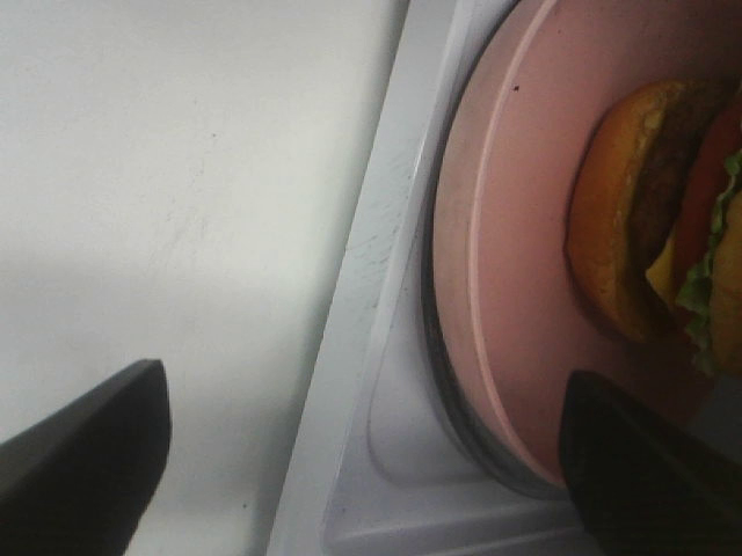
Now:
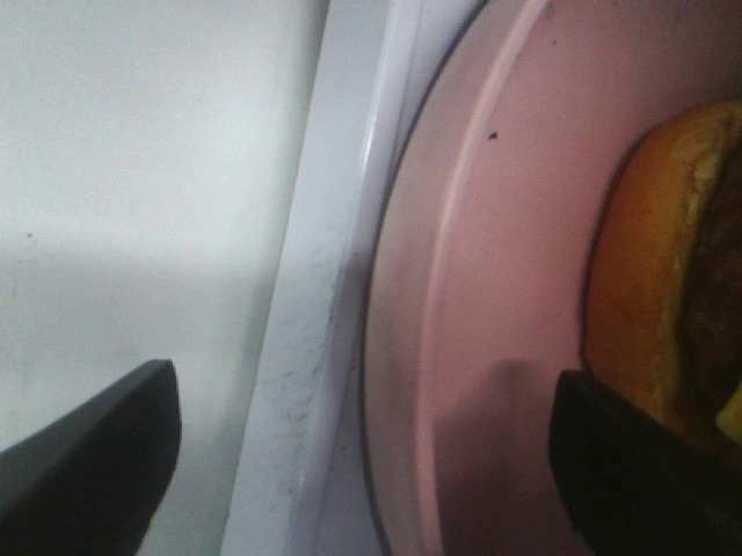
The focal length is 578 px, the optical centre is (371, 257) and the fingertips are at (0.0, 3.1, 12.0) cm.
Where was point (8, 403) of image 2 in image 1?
[191, 245]
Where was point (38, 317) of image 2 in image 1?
[214, 189]
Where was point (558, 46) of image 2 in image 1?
[561, 34]
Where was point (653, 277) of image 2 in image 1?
[613, 186]
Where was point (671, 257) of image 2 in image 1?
[626, 175]
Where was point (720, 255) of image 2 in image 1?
[656, 172]
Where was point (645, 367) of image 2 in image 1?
[605, 249]
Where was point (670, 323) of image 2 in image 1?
[622, 219]
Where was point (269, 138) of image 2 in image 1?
[359, 86]
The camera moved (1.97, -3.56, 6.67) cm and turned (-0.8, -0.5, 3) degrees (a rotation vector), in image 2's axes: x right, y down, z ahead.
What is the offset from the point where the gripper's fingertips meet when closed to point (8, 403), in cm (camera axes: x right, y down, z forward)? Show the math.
In image 1: (191, 245)
Lens distortion: small
Corrected for the turn = (191, 245) rotated by (0.8, 0.5, -3) degrees = (196, 246)
Parallax in x = 196 - 8 = 188 px
Pixels from centre = 196 - 371 = -175 px
Depth = (focal length * move right - pixels from centre * move ahead) / parallax = (578 * 1.97 - (-175) * 6.67) / 188 = (1138.66 - (-1167.25)) / 188 = 2305.91 / 188 = 12.3 cm
Right of the camera = (x - centre x) * depth / focal length = (8 - 371) * 12.3 / 578 = -7.7 cm
Down from the camera = (y - centre y) * depth / focal length = (403 - 257) * 12.3 / 578 = 3.1 cm
Offset = (right, down, depth) - fingertips = (-7.7, 3.1, 12.3) - (0.0, 3.1, 12.0) = (-7.7, 0.0, 0.3) cm
Between the fingers? no
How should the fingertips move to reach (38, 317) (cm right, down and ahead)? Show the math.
In image 1: (214, 189)
Lens distortion: small
Corrected for the turn = (214, 189) rotated by (0.8, 0.5, -3) degrees = (216, 189)
Parallax in x = 216 - 38 = 178 px
Pixels from centre = 216 - 371 = -155 px
Depth = (focal length * move right - pixels from centre * move ahead) / parallax = (578 * 1.97 - (-155) * 6.67) / 178 = (1138.66 - (-1033.85)) / 178 = 2172.51 / 178 = 12.2 cm
Right of the camera = (x - centre x) * depth / focal length = (38 - 371) * 12.2 / 578 = -7.0 cm
Down from the camera = (y - centre y) * depth / focal length = (317 - 257) * 12.2 / 578 = 1.3 cm
Offset = (right, down, depth) - fingertips = (-7.0, 1.3, 12.2) - (0.0, 3.1, 12.0) = (-7.0, -1.8, 0.2) cm
Between the fingers? no
